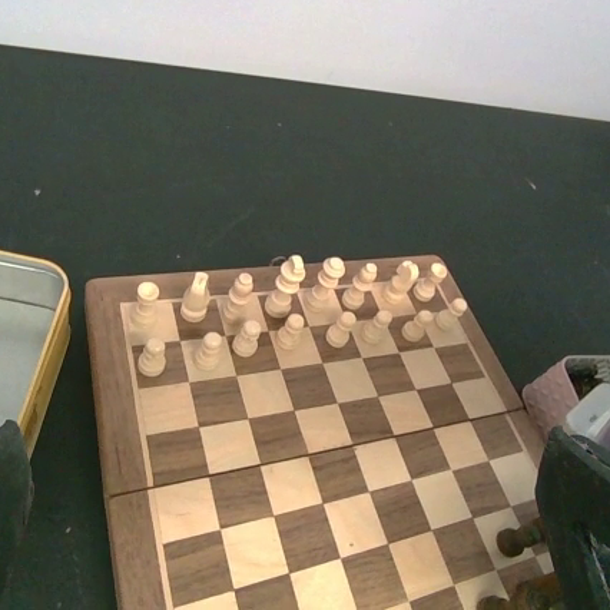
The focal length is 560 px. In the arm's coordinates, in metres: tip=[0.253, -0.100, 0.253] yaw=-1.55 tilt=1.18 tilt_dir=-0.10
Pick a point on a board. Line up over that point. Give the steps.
Board: at (418, 427)
Spot straight below the gripper: below the picture
Error right in the picture ≈ 0.153 m
Error up in the picture ≈ 0.126 m
Picture right, in the arm's axes = (cos(yaw), sin(yaw)) = (cos(-1.55), sin(-1.55)) = (0.021, -1.000)
Picture up, in the arm's axes = (-sin(yaw), cos(yaw)) = (1.000, 0.021)
Move = error right · picture right + error up · picture up = 0.153 · (0.021, -1.000) + 0.126 · (1.000, 0.021) = (0.129, -0.150) m
Goal = tip + move = (0.253, -0.100) + (0.129, -0.150) = (0.382, -0.250) m
Length of the move = √(0.129² + (-0.150)²) = 0.198 m
Already lined up (within 0.02 m)? 0.198 ≥ 0.02, so no
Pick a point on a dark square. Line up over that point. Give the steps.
Dark square: at (196, 560)
Spot straight below the gripper: below the picture
Error right in the picture ≈ 0.017 m
Error up in the picture ≈ 0.036 m
Picture right, in the arm's axes = (cos(yaw), sin(yaw)) = (cos(-1.55), sin(-1.55)) = (0.021, -1.000)
Picture up, in the arm's axes = (-sin(yaw), cos(yaw)) = (1.000, 0.021)
Move = error right · picture right + error up · picture up = 0.017 · (0.021, -1.000) + 0.036 · (1.000, 0.021) = (0.036, -0.016) m
Goal = tip + move = (0.253, -0.100) + (0.036, -0.016) = (0.289, -0.116) m
Length of the move = √(0.036² + (-0.016)²) = 0.039 m
Already lined up (within 0.02 m)? 0.039 ≥ 0.02, so no
